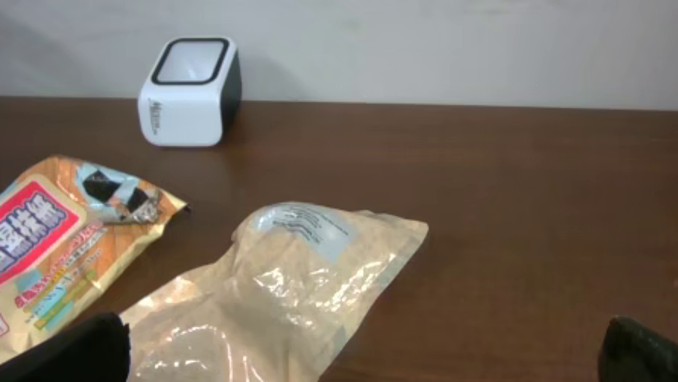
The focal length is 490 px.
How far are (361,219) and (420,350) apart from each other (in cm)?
9.9

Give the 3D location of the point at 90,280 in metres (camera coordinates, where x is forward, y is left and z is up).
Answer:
(0.349, 0.170, -0.061)

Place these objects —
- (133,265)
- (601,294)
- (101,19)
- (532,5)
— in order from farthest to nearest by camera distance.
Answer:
1. (101,19)
2. (532,5)
3. (133,265)
4. (601,294)

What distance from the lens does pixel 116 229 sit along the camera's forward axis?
1.236 feet

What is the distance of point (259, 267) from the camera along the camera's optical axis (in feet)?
1.079

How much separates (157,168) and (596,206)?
419mm

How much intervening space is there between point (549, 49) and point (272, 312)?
0.446m

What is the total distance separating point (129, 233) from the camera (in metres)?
0.381

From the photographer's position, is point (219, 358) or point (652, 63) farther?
point (652, 63)

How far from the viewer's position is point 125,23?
0.622 metres

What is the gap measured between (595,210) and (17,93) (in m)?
0.751

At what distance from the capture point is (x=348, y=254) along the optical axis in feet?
1.095

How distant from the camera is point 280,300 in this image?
0.316 metres

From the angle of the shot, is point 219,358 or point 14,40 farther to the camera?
point 14,40

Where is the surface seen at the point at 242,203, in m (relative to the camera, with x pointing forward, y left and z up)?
(0.448, 0.085, -0.010)

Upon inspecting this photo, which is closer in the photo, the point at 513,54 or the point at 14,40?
the point at 513,54

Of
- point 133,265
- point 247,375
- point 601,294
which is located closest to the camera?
point 247,375

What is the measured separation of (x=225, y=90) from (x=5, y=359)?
32.3 centimetres

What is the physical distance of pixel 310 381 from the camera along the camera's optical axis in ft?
0.930

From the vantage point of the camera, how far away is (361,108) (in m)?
0.612

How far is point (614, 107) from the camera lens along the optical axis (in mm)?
581

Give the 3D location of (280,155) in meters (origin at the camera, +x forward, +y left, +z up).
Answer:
(0.517, 0.060, 0.037)

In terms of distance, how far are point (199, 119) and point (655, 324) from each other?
17.25 inches
